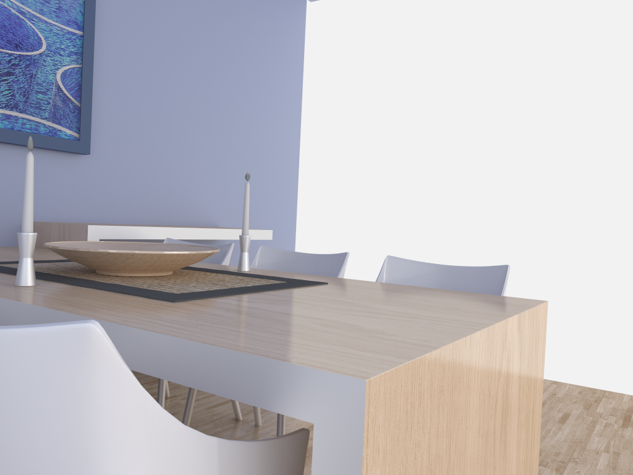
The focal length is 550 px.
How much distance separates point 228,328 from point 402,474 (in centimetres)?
35

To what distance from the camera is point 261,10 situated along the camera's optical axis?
157 inches

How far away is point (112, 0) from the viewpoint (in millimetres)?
2961

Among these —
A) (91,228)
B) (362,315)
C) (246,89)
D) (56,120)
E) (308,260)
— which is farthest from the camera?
(246,89)

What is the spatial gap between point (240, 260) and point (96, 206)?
1424mm

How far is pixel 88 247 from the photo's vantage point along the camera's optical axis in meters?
1.74

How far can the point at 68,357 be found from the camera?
0.52 m

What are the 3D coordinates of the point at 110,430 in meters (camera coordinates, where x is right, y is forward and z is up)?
(-0.20, 0.55, -0.19)

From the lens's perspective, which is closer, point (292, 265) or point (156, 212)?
point (292, 265)

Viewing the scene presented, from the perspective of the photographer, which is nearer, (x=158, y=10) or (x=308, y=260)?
(x=308, y=260)

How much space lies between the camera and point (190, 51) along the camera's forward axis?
3.44 m

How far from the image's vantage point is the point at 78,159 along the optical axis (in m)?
2.85

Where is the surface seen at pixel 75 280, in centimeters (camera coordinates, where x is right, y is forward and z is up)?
(-61, 139, -11)

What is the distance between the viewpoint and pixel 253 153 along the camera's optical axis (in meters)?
3.99

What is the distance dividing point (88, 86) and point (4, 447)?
258 cm

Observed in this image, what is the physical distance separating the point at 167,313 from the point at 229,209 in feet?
9.36

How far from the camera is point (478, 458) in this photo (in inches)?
39.6

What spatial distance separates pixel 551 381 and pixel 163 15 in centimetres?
321

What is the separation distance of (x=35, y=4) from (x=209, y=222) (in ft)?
5.24

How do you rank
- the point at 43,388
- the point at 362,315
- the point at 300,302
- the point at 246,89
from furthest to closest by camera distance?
the point at 246,89, the point at 300,302, the point at 362,315, the point at 43,388

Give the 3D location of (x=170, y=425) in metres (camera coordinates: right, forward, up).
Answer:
(-0.16, 0.60, -0.20)

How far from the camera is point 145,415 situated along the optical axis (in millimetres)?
569

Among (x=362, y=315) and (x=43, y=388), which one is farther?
(x=362, y=315)
